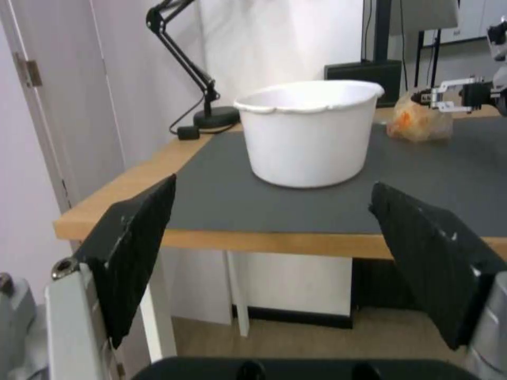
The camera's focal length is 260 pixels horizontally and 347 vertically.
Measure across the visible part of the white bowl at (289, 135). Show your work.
True size ≈ 18.8 cm
Opposite edges: (245, 139), (370, 130)
Size in the image = √((370 - 245)² + (139 - 130)²) = 125 px
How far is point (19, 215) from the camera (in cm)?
75.7
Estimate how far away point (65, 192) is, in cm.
78.5
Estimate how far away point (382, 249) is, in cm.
29.4
